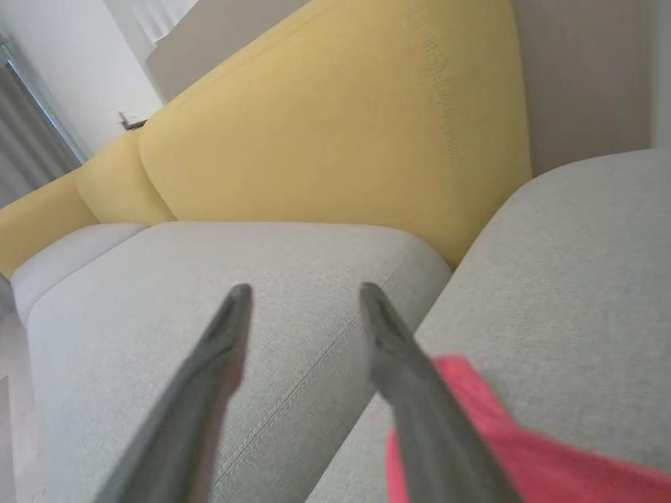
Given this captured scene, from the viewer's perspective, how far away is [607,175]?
0.413 metres

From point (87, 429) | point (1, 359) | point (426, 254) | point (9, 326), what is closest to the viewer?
point (87, 429)

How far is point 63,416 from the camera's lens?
40.4 cm

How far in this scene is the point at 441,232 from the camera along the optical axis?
1.849ft

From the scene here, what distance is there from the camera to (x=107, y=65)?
1.487 m

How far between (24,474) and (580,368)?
1330 millimetres

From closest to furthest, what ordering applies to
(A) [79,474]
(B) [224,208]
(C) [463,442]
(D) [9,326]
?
(C) [463,442], (A) [79,474], (B) [224,208], (D) [9,326]

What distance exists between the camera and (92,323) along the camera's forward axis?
1.944 feet

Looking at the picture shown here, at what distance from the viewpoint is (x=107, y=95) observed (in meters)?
1.673

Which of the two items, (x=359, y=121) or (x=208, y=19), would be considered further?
(x=208, y=19)

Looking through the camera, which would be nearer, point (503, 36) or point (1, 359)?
point (503, 36)

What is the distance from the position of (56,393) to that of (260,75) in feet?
2.027

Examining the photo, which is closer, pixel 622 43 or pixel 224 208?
pixel 622 43

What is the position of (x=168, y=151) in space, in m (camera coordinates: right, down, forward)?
(-0.491, -0.295, 0.981)

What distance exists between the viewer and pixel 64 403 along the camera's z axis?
42.5 cm

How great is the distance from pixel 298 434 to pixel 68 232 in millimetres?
2302

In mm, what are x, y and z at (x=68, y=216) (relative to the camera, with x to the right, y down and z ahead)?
(-1634, -217, 1952)

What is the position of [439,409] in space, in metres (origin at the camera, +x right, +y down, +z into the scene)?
(0.021, 0.031, 0.068)

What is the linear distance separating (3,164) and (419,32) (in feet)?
10.600

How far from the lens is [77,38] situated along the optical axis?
1.500m

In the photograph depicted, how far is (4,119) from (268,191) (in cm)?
291.9

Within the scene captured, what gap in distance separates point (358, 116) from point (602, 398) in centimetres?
45.2

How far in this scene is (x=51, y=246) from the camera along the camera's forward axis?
1752 mm
